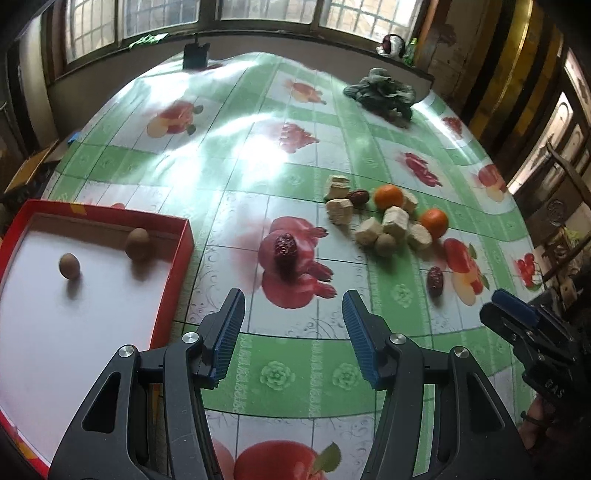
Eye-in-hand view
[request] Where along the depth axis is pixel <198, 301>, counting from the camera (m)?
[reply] roughly 0.149 metres
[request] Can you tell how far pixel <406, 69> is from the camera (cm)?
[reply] roughly 90.2 centimetres
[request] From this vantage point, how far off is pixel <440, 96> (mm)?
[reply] roughly 1005 millimetres
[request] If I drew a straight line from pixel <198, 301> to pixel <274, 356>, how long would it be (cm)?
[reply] roughly 6.5 centimetres
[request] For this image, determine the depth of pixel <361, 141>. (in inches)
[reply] roughly 12.6 inches
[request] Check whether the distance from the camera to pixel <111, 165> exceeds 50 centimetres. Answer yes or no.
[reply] no
